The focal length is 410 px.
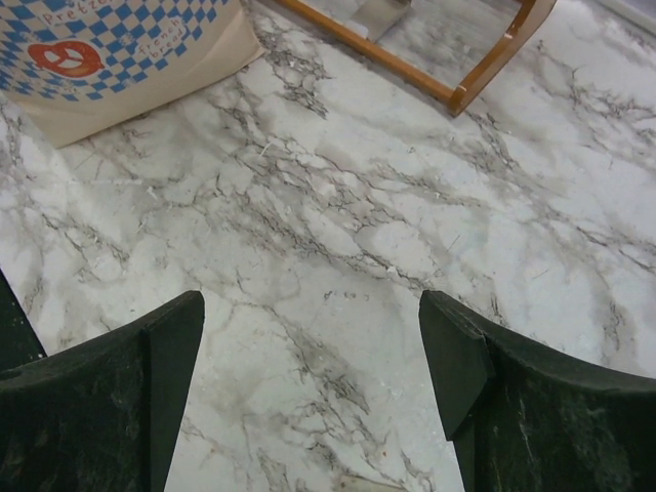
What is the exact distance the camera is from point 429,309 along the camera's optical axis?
0.452ft

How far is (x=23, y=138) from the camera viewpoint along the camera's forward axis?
48.7cm

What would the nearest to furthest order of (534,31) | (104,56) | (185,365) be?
(185,365) < (104,56) < (534,31)

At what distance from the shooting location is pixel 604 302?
1.172ft

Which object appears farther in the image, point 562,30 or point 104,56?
point 562,30

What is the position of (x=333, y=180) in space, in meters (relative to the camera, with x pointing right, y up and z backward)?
(0.004, 0.070, -0.425)

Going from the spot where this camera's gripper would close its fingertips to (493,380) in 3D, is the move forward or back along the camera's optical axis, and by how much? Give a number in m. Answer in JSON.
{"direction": "back", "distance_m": 0.063}

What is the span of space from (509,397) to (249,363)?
32.1cm

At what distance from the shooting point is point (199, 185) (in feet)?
1.44

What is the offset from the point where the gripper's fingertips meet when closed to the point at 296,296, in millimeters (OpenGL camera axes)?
(-25, -29, -239)

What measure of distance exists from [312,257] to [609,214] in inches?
11.40

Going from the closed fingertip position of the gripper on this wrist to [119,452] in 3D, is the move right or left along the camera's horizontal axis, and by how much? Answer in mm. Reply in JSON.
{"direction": "left", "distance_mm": 39}

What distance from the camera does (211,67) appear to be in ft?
1.45

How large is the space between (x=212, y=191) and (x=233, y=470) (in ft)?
0.89

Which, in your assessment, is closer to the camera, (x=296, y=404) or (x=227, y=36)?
(x=296, y=404)

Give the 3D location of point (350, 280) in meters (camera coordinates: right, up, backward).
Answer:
(0.019, -0.031, -0.388)

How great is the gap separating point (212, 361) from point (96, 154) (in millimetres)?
286

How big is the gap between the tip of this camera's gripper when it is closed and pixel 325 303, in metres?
0.24

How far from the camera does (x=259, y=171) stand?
1.435 ft

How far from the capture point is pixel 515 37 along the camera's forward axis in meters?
0.41

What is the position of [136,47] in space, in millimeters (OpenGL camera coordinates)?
(-170, 176, -352)

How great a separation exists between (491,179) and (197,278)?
1.027 feet

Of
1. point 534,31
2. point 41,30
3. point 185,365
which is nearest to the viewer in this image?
point 185,365

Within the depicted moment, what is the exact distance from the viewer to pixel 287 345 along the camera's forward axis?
0.37 metres

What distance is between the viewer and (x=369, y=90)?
1.505ft

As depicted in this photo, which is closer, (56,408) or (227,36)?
(56,408)

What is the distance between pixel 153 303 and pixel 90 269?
85 mm
